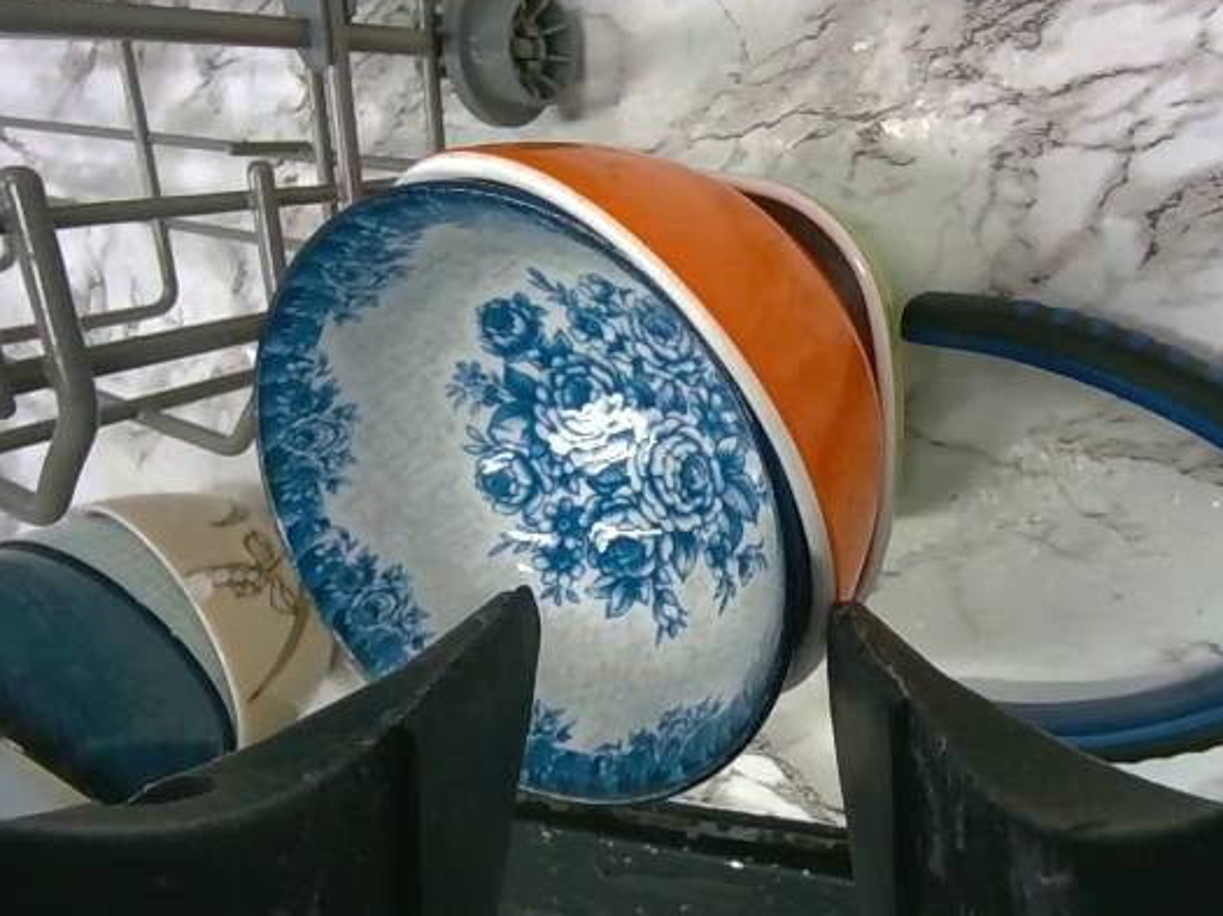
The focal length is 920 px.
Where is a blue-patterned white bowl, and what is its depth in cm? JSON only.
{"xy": [497, 413], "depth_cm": 20.6}
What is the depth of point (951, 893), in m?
0.069
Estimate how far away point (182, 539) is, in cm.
31.7
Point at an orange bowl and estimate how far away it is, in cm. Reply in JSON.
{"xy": [760, 285], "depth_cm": 14.0}
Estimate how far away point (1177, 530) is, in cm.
19.6
